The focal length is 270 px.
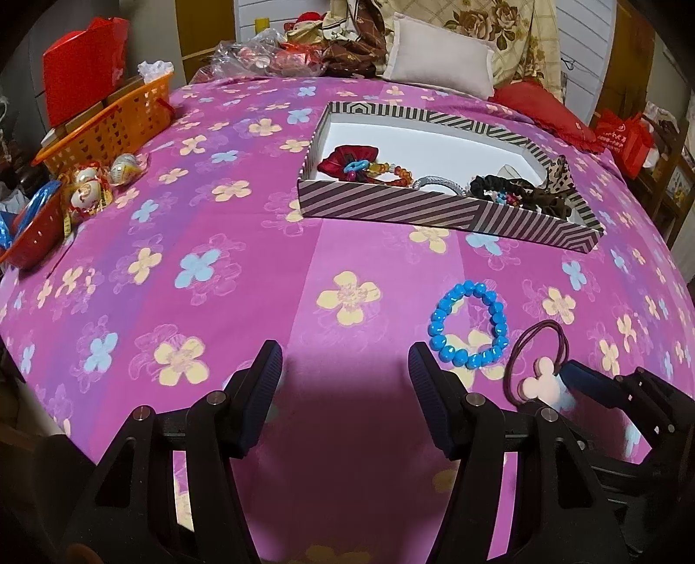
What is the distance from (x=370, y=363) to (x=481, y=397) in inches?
3.22

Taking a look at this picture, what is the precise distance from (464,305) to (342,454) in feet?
0.412

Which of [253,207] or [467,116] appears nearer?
[253,207]

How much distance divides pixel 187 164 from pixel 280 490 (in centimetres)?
36.6

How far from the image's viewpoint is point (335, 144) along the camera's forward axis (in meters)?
0.300

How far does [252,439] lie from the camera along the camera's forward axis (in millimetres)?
73

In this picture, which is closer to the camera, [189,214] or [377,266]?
[377,266]

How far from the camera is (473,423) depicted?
0.066 metres

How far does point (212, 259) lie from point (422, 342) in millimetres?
165

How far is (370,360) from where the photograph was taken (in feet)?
0.495

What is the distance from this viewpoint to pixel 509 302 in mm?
176

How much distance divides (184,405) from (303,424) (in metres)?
0.074

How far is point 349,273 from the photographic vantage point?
18.7 centimetres

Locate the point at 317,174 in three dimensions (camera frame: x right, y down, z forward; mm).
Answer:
(-27, -112, 257)

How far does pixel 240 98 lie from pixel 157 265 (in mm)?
504

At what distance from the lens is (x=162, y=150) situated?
12.17 inches

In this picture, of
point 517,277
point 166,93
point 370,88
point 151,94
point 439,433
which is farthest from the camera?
point 370,88

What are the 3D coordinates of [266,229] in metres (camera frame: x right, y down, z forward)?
(-0.064, -0.045, 0.212)

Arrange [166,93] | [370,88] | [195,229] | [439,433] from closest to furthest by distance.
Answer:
[439,433] < [195,229] < [166,93] < [370,88]

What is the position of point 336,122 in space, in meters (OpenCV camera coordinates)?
(-0.010, -0.236, 0.342)

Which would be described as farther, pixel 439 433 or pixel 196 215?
pixel 196 215

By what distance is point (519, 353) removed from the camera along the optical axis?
15.2 centimetres

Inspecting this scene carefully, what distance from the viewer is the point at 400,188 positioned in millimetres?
187
